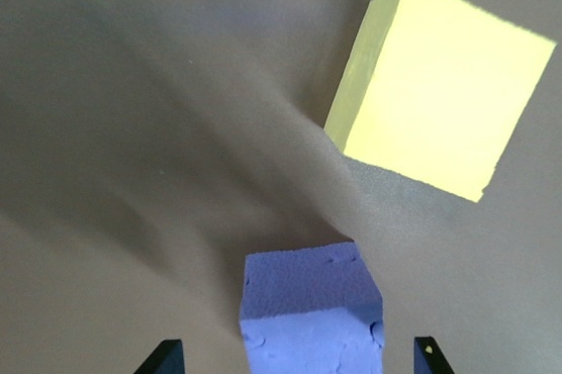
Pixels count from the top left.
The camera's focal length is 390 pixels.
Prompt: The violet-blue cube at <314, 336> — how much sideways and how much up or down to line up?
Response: right by 0.6 cm, then up by 0.4 cm

